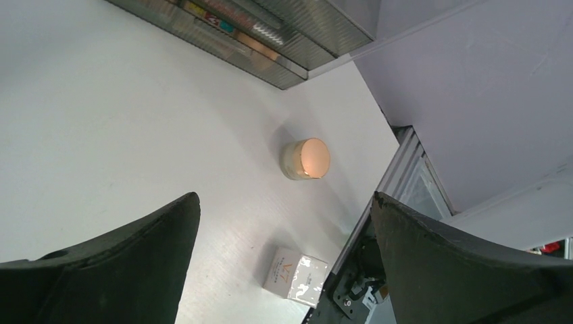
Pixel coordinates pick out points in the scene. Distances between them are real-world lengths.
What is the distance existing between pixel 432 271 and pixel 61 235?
0.969ft

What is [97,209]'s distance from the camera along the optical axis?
27.1cm

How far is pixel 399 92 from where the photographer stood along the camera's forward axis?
1.998 ft

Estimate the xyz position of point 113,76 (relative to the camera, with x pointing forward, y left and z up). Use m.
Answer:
(0.288, 0.174, 0.087)

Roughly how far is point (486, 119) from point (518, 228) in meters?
0.335

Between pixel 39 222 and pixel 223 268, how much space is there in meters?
0.185

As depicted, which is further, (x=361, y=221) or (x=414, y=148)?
(x=414, y=148)

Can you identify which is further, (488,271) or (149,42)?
(149,42)

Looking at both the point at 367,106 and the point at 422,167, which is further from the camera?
the point at 422,167

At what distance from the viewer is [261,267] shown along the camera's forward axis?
378 millimetres

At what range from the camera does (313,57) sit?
0.341 meters

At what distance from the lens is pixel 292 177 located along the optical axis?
0.412 m

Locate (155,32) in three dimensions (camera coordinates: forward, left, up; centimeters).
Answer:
(31.8, 14.6, 14.4)

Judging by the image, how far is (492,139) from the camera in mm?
570

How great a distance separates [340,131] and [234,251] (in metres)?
0.269

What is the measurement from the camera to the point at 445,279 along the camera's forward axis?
0.079 metres

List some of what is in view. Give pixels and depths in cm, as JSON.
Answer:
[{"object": "box", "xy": [297, 275], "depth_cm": 35.4}, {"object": "puff", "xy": [306, 158], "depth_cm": 38.4}]

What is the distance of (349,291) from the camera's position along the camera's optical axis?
46.7 cm
